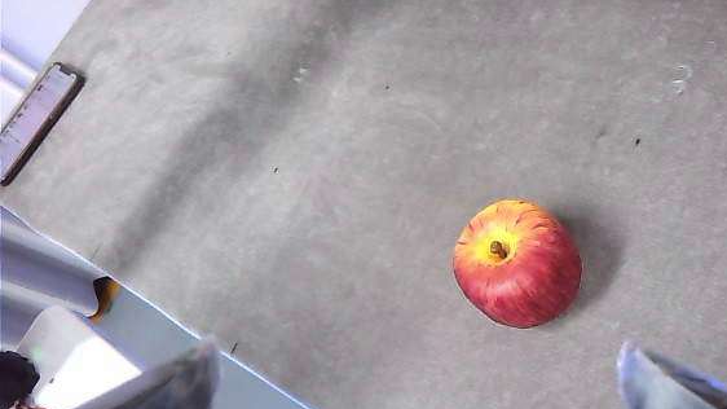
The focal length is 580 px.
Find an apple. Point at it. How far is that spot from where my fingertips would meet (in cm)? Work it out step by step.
Where the fingertips would meet: pixel (423, 358), depth ≈ 13.4 cm
Apple: pixel (518, 264), depth ≈ 31.7 cm
Forward = object depth - fingertip depth = 31.7 - 13.4 = 18.3 cm
Right of the fingertips ≈ 5.1 cm
Down from the fingertips ≈ -1.5 cm
Total distance = √(forward² + right² + down²) = √(18.3² + 5.1² + (-1.5)²) = 19.1 cm
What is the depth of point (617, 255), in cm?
36.3
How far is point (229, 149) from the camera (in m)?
0.56
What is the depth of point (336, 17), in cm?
56.6
